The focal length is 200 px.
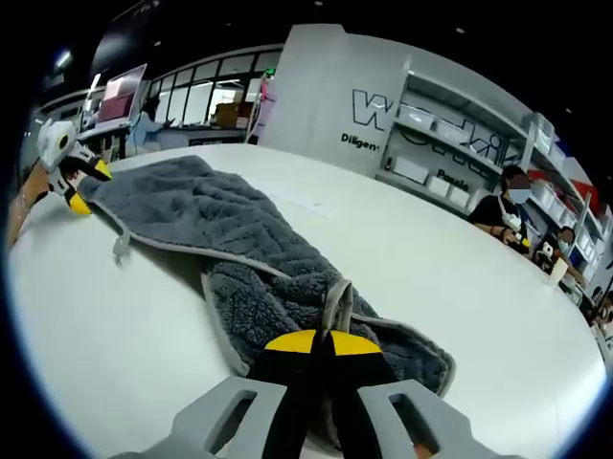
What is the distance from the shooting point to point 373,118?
2.12 metres

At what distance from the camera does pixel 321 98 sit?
2.16m

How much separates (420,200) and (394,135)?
1771 mm

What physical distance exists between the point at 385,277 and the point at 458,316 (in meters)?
0.11

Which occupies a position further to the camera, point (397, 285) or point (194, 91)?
point (194, 91)

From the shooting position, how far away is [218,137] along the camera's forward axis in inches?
80.79

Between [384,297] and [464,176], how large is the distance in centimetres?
264.8

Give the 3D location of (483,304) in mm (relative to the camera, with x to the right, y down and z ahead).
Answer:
(254, 101, 223)

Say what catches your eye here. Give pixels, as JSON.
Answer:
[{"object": "grey towel", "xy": [239, 253]}]

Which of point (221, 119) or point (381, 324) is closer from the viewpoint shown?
point (381, 324)

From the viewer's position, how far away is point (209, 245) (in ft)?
0.52

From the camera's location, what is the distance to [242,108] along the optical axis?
2.55 metres

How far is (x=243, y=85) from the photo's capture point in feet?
9.49

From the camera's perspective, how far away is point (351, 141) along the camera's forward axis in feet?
7.65

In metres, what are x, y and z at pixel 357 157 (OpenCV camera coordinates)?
(0.504, -1.043, 2.396)

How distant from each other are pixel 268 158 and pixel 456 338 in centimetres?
77.3

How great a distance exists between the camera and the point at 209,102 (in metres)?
3.13

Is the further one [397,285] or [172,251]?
[397,285]
